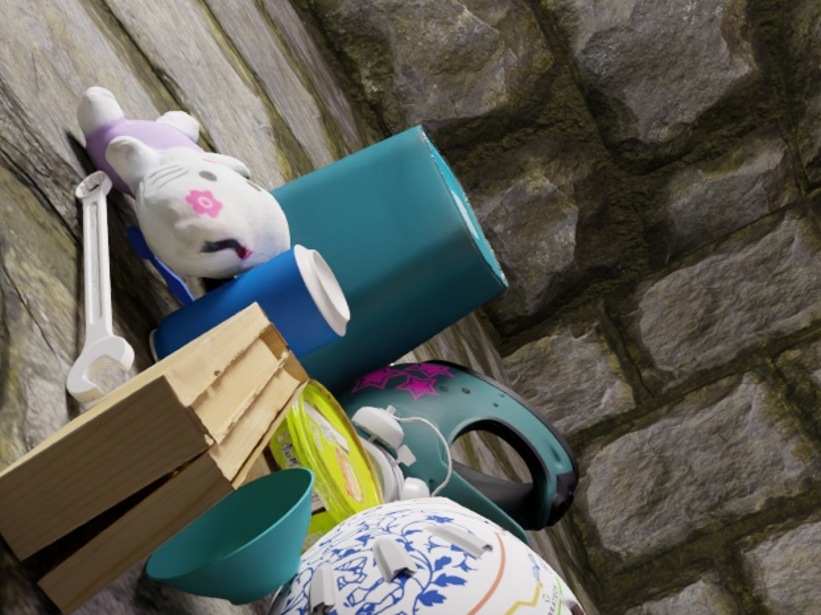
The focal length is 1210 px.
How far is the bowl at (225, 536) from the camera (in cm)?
76.5
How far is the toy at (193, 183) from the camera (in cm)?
98.4
